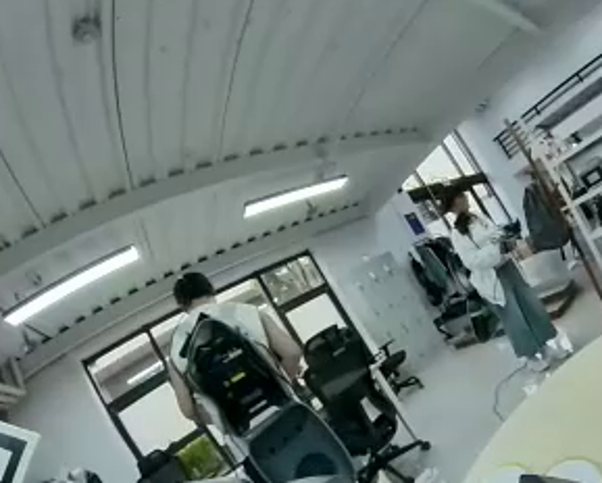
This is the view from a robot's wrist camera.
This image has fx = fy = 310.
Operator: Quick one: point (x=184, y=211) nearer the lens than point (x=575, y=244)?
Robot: No.
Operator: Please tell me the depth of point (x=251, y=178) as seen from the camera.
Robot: 9.9 ft.
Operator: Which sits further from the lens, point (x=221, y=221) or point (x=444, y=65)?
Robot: Point (x=221, y=221).
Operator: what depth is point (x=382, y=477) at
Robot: 5.8 ft.
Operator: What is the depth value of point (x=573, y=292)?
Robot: 8.0 ft.
